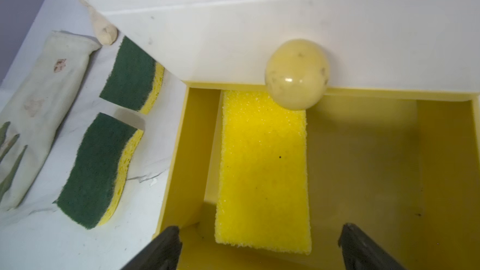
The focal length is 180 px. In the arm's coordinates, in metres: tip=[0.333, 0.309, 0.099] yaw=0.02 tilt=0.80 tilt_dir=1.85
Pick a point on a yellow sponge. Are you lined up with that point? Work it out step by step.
Yellow sponge: at (262, 205)
Going straight down, the gripper lands at: (274, 223)
Error right in the picture ≈ -0.008 m
Error up in the picture ≈ 0.011 m
Picture right, in the arm's axes = (cos(yaw), sin(yaw)) = (cos(0.02), sin(0.02)) = (1.000, 0.020)
Picture up, in the arm's axes = (-sin(yaw), cos(yaw)) = (-0.020, 1.000)
Move = error right × picture right + error up × picture up = -0.008 × (1.000, 0.020) + 0.011 × (-0.020, 1.000) = (-0.008, 0.011) m
Target = tip + move = (0.333, 0.309) + (-0.008, 0.011) = (0.325, 0.320) m
Distance to move = √((-0.008)² + 0.011²) = 0.014 m
Lined up (within 0.02 m)? 0.014 < 0.02, so yes
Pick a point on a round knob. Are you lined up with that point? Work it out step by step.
Round knob: at (297, 69)
Going straight down, the gripper lands at: (274, 223)
Error right in the picture ≈ 0.025 m
Error up in the picture ≈ 0.064 m
Picture right, in the arm's axes = (cos(yaw), sin(yaw)) = (cos(0.02), sin(0.02)) = (1.000, 0.020)
Picture up, in the arm's axes = (-sin(yaw), cos(yaw)) = (-0.020, 1.000)
Move = error right × picture right + error up × picture up = 0.025 × (1.000, 0.020) + 0.064 × (-0.020, 1.000) = (0.024, 0.065) m
Target = tip + move = (0.333, 0.309) + (0.024, 0.065) = (0.357, 0.374) m
Distance to move = √(0.024² + 0.065²) = 0.069 m
Lined up (within 0.02 m)? 0.069 ≥ 0.02, so no
